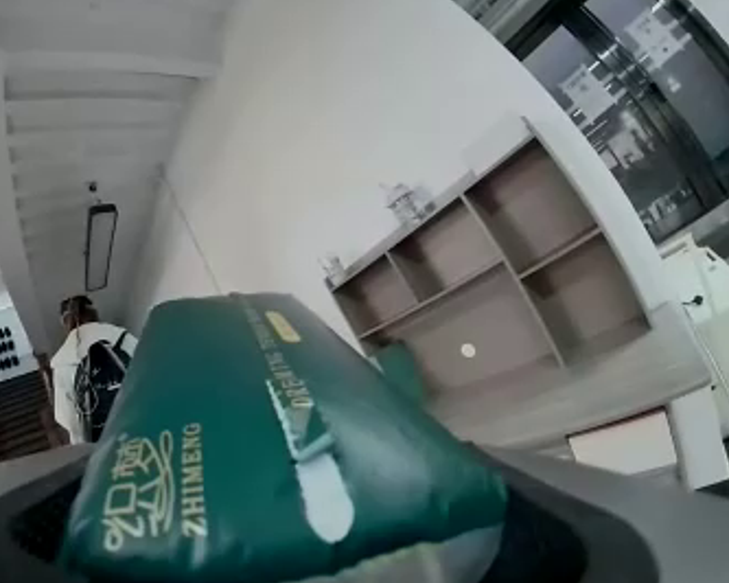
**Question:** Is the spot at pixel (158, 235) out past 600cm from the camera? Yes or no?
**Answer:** No

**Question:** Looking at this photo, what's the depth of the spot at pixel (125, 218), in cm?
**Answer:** 237.4cm

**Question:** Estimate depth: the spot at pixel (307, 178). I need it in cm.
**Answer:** 139.9cm

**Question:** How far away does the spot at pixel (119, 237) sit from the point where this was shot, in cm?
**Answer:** 253.1cm

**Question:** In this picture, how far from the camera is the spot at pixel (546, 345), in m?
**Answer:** 1.019m

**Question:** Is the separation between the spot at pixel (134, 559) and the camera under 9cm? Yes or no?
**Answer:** Yes

